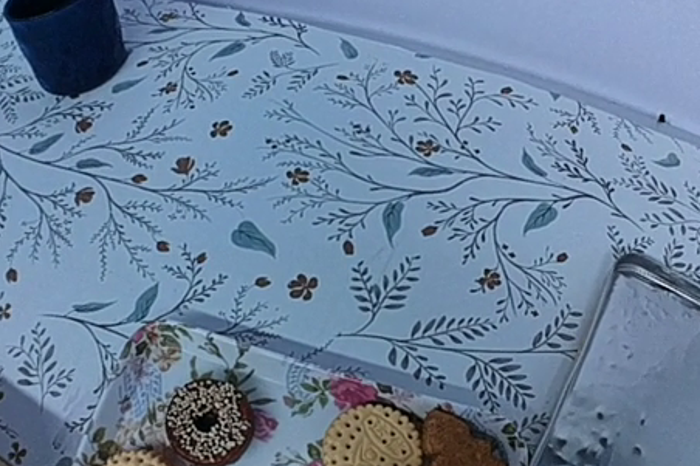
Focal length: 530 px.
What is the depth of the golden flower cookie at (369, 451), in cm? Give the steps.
Actual size ~ 4.6 cm
Edges: (322, 451), (420, 451)
Size in pixels = 420 - 322 = 98 px
Distance from the camera = focal length * actual size / size in pixels = 530 * 4.6 / 98 = 24.9 cm
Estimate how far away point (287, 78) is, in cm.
39.0
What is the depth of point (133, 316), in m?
0.277
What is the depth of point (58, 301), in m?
0.278
